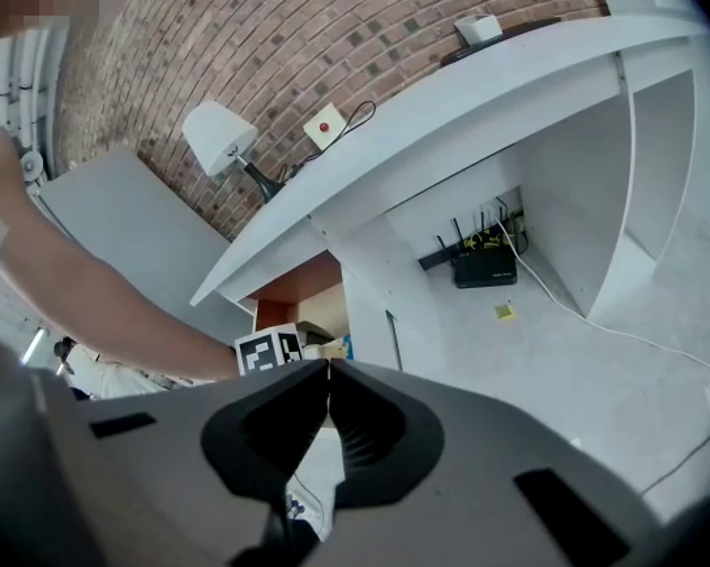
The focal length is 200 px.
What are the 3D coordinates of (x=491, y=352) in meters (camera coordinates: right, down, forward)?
(0.472, 0.244, 0.608)

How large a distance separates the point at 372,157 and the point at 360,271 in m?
0.22

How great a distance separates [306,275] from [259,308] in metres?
0.16

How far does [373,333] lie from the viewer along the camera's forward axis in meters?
0.33

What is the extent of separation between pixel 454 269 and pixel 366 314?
0.68m

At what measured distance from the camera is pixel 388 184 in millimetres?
217

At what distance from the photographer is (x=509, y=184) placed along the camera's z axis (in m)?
0.57

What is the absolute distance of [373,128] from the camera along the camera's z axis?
22.5 cm

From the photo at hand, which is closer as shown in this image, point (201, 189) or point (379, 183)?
point (379, 183)

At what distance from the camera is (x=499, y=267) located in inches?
27.99

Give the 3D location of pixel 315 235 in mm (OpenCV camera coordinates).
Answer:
(-58, -71, 280)

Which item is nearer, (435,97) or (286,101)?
(435,97)

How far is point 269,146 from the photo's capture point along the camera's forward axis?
61.3 centimetres

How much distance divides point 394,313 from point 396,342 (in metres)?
0.06

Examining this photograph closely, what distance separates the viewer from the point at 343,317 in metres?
0.43

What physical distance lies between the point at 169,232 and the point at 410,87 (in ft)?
3.42

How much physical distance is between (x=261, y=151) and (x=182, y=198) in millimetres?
564

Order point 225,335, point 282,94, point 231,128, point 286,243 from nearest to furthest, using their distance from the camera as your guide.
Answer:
point 286,243 < point 231,128 < point 282,94 < point 225,335

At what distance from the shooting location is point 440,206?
2.214 feet

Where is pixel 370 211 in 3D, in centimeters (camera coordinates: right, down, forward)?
(2.1, -9.5, 25.0)

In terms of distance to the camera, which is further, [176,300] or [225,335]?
[225,335]

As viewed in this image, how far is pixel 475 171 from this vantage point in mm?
556

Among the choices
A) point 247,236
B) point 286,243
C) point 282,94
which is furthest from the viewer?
point 282,94
